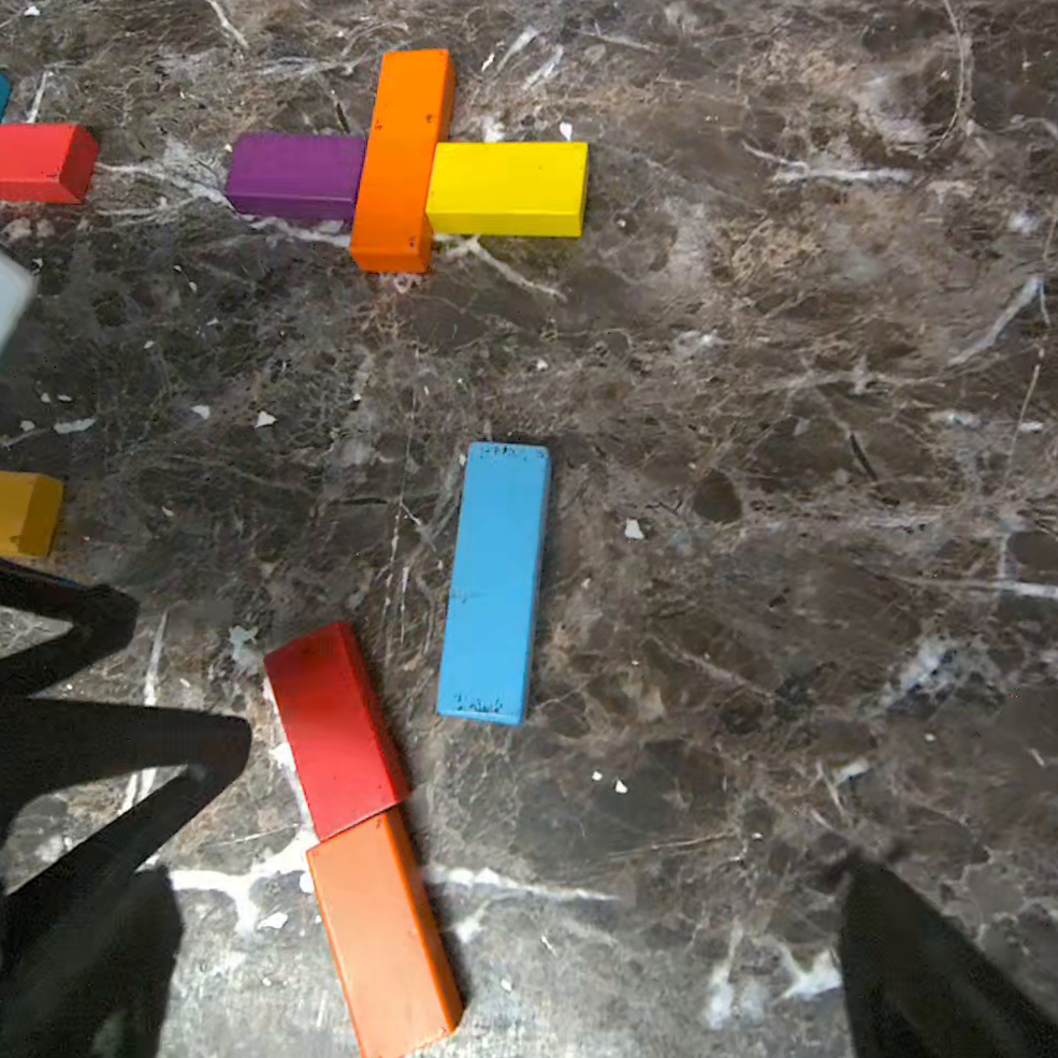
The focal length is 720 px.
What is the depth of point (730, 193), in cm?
27.5
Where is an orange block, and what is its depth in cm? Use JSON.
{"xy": [373, 911], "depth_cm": 22.3}
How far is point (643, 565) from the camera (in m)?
0.248
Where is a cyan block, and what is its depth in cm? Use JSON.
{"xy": [488, 642], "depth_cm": 23.6}
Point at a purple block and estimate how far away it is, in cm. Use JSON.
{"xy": [294, 176], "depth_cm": 29.6}
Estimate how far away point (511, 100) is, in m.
0.303
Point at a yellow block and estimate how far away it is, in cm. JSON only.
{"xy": [509, 190], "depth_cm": 27.6}
